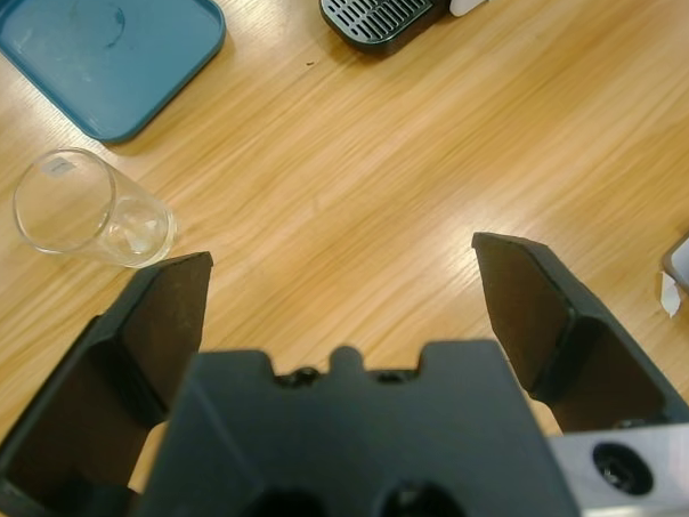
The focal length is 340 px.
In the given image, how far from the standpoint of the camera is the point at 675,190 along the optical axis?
28.8cm

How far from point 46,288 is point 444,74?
0.40 meters

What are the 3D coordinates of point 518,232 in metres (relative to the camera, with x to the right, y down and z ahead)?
(0.147, -0.022, 0.288)

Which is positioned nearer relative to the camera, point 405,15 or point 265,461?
point 265,461

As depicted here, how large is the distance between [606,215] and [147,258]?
0.39m

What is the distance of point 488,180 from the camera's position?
297 mm

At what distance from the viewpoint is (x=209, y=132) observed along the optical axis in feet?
1.03

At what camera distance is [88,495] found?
5.5 centimetres

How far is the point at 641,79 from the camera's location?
307 millimetres

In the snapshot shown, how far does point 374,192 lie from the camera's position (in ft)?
0.98

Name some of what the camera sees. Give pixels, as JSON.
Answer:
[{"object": "clear glass tumbler", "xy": [91, 212]}]

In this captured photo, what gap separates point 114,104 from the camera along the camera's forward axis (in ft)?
1.05

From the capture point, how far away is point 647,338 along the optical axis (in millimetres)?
269

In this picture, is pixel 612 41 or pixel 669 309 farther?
pixel 612 41

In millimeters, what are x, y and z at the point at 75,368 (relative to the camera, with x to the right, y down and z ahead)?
(-52, 21, 64)

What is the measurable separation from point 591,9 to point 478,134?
0.17 metres

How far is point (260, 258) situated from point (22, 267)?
0.22 m

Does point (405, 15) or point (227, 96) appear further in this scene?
point (227, 96)
